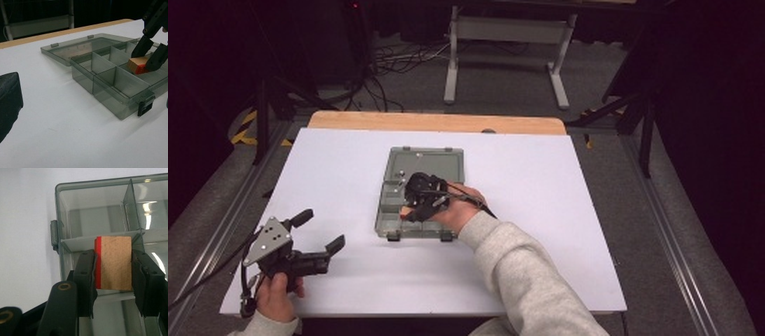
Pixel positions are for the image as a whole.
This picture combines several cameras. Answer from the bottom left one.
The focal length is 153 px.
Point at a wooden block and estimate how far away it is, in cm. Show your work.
Position in the image: (113, 262)
Edges: (113, 236), (113, 289)
Span in pixels = 289 - 236 = 53 px
Real span ≈ 3.0 cm
Depth = focal length * real span / span in pixels = 153 * 3.0 / 53 = 8.7 cm
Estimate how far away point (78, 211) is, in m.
0.165
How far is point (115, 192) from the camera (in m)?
0.141
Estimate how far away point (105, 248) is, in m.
0.086
